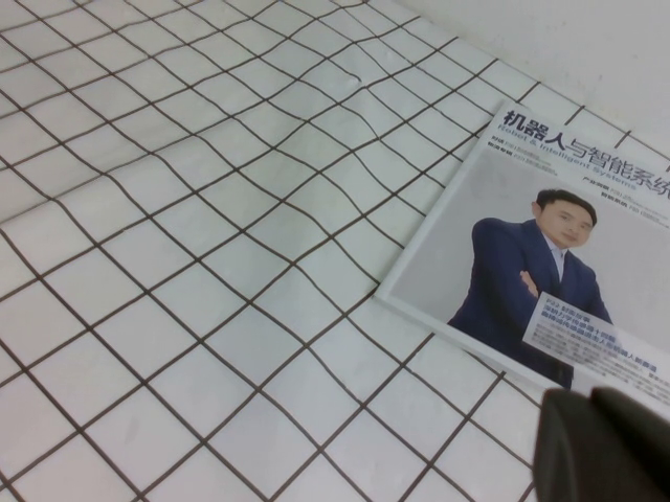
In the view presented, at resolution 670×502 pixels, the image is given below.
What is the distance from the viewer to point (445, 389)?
382mm

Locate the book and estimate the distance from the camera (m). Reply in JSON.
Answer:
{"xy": [544, 252], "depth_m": 0.473}

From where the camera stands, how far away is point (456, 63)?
0.625 meters

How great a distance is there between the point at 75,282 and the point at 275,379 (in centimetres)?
13.4

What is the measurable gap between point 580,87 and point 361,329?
0.372 metres

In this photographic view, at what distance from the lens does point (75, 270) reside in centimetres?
38.7

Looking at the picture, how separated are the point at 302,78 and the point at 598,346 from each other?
12.94 inches

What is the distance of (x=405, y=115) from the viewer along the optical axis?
55.7 cm

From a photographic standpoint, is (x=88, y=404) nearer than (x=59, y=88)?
Yes

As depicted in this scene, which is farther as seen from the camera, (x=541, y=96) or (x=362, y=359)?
(x=541, y=96)

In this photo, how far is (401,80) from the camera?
23.21 inches

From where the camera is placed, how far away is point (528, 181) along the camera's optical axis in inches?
20.67

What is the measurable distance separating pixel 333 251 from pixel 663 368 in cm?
23.1

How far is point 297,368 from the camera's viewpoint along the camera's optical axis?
1.217 feet

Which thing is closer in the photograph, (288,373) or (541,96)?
(288,373)

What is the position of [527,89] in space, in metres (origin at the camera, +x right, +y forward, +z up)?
(0.187, 0.617, 0.169)

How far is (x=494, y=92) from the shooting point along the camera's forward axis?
60.5 cm

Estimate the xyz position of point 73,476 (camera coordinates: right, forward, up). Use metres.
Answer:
(-0.126, 0.311, -0.103)

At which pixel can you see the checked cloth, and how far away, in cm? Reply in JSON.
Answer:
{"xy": [210, 263], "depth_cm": 41.0}
